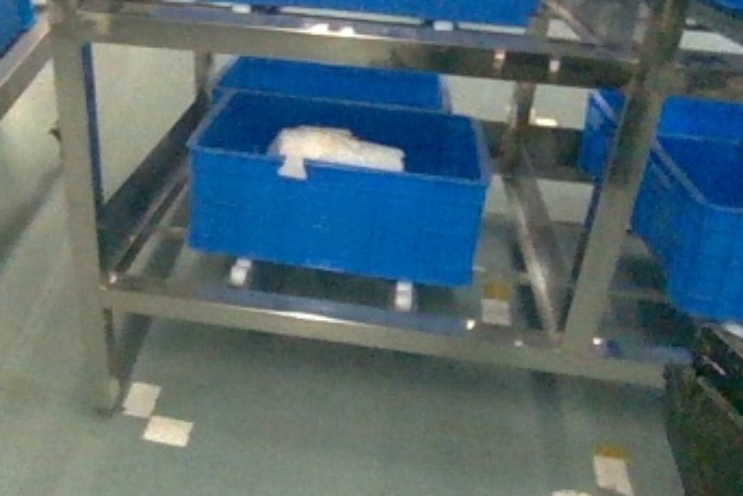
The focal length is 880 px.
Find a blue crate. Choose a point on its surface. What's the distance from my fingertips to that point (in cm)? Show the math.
Where the fingertips would meet: at (324, 349), depth ~ 10.0 cm
Blue crate: at (408, 226), depth ~ 122.8 cm
Forward = object depth - fingertip depth = 122.8 - 10.0 = 112.8 cm
Right of the fingertips ~ 21.5 cm
Down from the fingertips ~ 8.2 cm
Distance = sqrt(forward**2 + right**2 + down**2) = sqrt(112.8**2 + 21.5**2 + 8.2**2) = 115.1 cm
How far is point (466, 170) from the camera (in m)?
1.373
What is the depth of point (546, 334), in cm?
116.4
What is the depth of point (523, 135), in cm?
176.5
